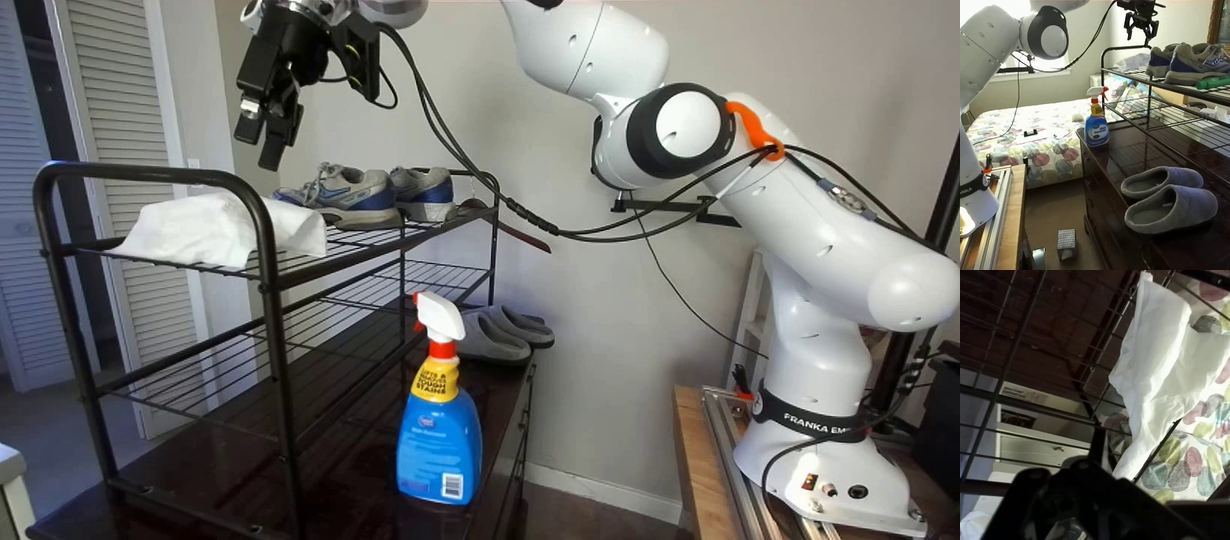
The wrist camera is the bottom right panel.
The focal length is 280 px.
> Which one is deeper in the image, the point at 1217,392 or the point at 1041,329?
point at 1217,392
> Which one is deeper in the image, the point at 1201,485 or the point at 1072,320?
point at 1201,485
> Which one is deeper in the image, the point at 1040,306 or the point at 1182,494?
point at 1182,494
